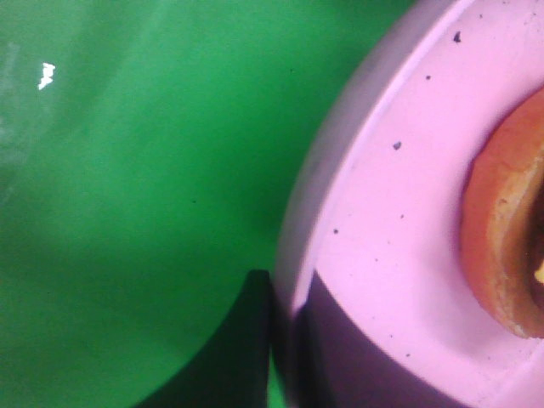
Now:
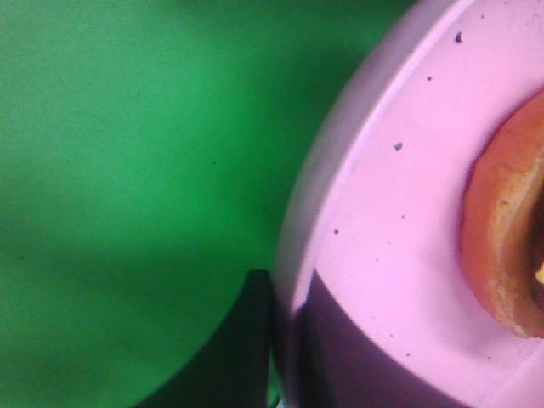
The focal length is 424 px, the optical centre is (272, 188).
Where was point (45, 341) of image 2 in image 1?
[208, 277]
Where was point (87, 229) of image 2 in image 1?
[252, 185]
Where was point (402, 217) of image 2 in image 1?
moved
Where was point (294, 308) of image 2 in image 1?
on the gripper
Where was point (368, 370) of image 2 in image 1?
on the gripper
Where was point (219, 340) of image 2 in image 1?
on the gripper
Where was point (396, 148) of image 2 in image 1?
moved
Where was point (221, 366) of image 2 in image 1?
on the gripper
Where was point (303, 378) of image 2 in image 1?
on the gripper
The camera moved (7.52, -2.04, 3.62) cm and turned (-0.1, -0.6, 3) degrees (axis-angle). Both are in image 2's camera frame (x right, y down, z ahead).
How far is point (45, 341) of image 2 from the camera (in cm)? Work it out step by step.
Same point in image 1: (208, 277)
Lens distortion: small
With the camera's turn undone = (208, 277) rotated by (0.1, 0.6, -3) degrees = (217, 279)
Disparity in x = 217 − 45 = 172 px
Pixels from centre = 217 − 272 = -55 px
Depth = (focal length × move right − pixels from centre × move ahead) ÷ disparity = (424 × 7.52 − (-55) × 3.62) ÷ 172 = (3188.48 − (-199.1)) ÷ 172 = 3387.58 ÷ 172 = 19.7 cm
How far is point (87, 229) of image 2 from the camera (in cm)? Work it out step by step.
Same point in image 1: (252, 185)
Lens distortion: small
With the camera's turn undone = (252, 185) rotated by (0.1, 0.6, -3) degrees = (256, 185)
Disparity in x = 256 − 87 = 169 px
Pixels from centre = 256 − 272 = -16 px
Depth = (focal length × move right − pixels from centre × move ahead) ÷ disparity = (424 × 7.52 − (-16) × 3.62) ÷ 169 = (3188.48 − (-57.92)) ÷ 169 = 3246.4 ÷ 169 = 19.2 cm
